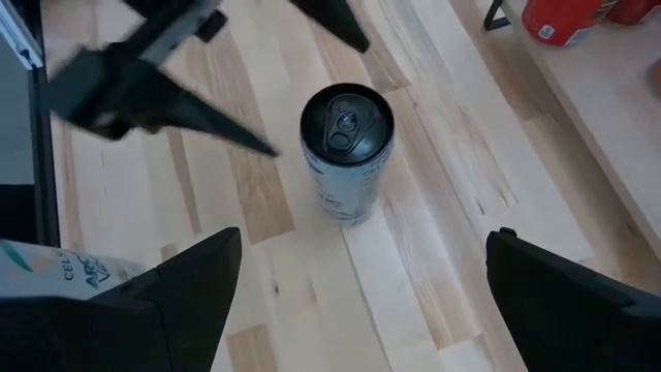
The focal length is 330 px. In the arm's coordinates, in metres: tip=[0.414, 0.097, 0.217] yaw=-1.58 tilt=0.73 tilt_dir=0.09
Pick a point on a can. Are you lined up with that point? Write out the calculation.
Can: pixel (346, 150)
Where the gripper would land, going straight down: (367, 291)
Error right in the image ≈ -0.010 m
Error up in the image ≈ 0.064 m
Image right, in the arm's axes = (cos(yaw), sin(yaw)) = (cos(-1.58), sin(-1.58)) = (-0.009, -1.000)
Image up, in the arm's axes = (-sin(yaw), cos(yaw)) = (1.000, -0.009)
Move = error right · image right + error up · image up = -0.010 · (-0.009, -1.000) + 0.064 · (1.000, -0.009) = (0.064, 0.009) m
New position = tip + move = (0.414, 0.097) + (0.064, 0.009) = (0.478, 0.106) m
Distance to move = √(0.064² + 0.009²) = 0.065 m
Lined up (within 0.02 m)? 0.065 ≥ 0.02, so no
